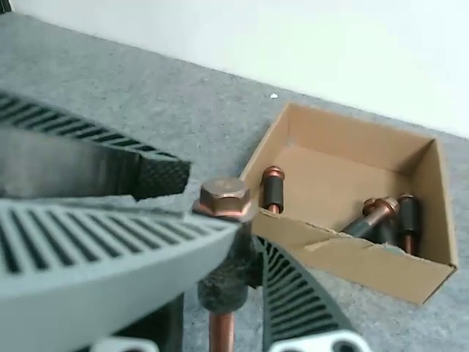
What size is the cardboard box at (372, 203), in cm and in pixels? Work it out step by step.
Real size: about 15.4 cm
Edge pixels: (249, 161), (453, 231)
Size in pixels = sqrt((453 - 249)^2 + (231 - 161)^2) = 216 px
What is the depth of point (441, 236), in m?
0.235
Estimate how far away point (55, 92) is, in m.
0.437
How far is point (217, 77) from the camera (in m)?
0.506
